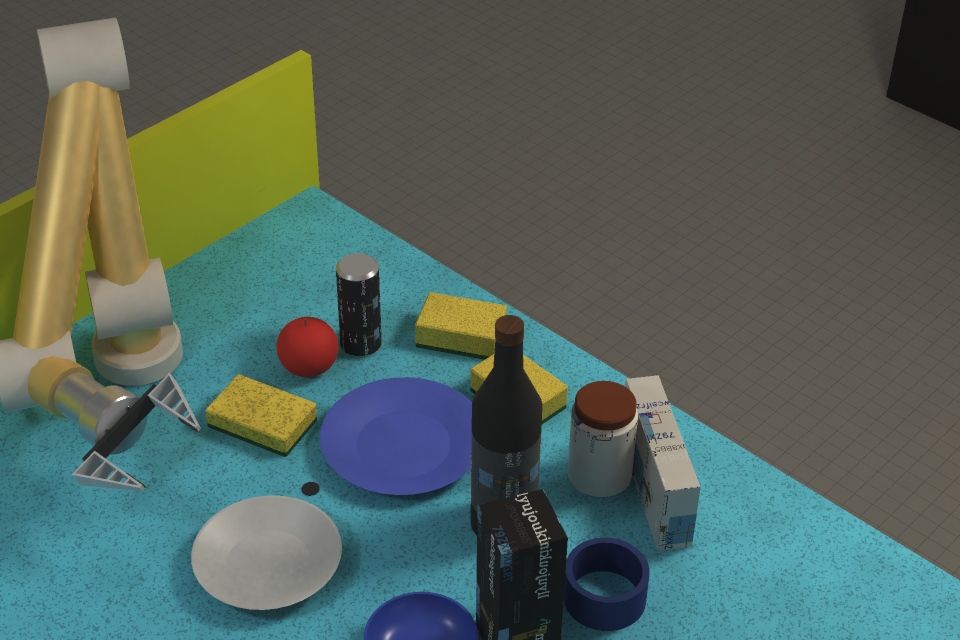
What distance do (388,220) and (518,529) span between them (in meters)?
2.081

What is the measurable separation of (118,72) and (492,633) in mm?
775

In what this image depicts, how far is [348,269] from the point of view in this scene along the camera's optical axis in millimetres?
2019

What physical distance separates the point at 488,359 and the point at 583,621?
397mm

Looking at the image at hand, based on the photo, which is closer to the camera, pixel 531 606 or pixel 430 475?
pixel 531 606

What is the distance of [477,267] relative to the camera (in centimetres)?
352.9

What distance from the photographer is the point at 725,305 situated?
3.444 m

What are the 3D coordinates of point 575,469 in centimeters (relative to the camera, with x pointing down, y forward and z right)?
(17.3, 190.4, 11.1)

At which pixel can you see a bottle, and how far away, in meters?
[505, 424], 1.737 meters

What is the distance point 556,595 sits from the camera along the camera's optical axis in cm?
167.5

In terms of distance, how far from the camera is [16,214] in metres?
1.981

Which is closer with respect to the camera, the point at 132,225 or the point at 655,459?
the point at 655,459

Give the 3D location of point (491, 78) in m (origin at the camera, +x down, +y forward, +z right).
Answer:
(-0.600, 4.089, 0.029)

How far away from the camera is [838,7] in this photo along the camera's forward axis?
436.9 cm

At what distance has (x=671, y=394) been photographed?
3239 mm

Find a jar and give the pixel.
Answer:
(602,439)

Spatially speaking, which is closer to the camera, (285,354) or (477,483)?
(477,483)

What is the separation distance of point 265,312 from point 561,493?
1.620ft

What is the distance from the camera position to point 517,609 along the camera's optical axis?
1668 mm
